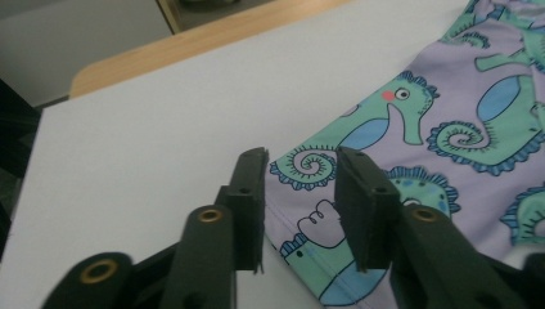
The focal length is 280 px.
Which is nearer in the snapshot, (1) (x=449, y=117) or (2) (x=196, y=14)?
(1) (x=449, y=117)

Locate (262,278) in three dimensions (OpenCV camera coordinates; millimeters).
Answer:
(-5, 60, 135)

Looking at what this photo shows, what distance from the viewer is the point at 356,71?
0.211m

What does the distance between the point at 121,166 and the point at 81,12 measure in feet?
3.798

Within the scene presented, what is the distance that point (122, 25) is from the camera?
1.109 meters

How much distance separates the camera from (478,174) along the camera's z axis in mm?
146

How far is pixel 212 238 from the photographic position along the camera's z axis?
0.210ft

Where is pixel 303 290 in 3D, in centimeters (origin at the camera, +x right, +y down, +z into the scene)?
(1.4, 6.3, 12.9)

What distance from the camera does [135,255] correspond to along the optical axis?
0.154 meters

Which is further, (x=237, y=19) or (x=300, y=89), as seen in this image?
(x=237, y=19)

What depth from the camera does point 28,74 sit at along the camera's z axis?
3.572 ft

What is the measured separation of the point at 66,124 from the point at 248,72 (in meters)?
0.161

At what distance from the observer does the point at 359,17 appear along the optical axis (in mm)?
255

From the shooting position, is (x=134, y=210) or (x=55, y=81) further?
(x=55, y=81)

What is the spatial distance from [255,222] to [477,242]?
11.1cm

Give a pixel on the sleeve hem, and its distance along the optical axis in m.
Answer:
[302,213], 0.151 m

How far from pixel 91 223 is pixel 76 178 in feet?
0.147

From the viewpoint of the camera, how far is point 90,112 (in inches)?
9.40
